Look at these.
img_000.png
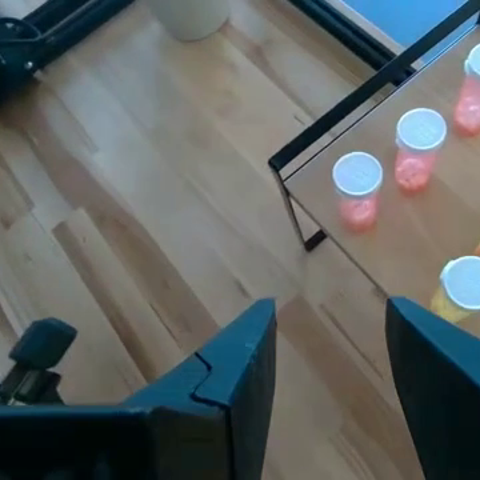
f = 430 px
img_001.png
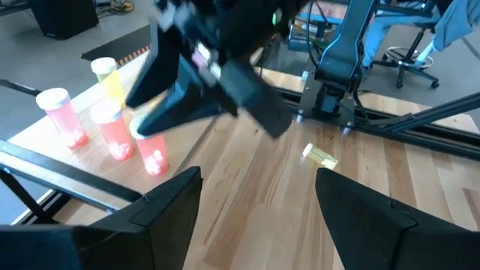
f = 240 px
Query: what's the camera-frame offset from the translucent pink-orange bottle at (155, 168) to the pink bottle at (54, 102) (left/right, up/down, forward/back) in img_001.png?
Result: Left by 9.7 cm, up by 6.6 cm and back by 1.0 cm
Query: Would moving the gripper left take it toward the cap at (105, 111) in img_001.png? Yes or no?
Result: Yes
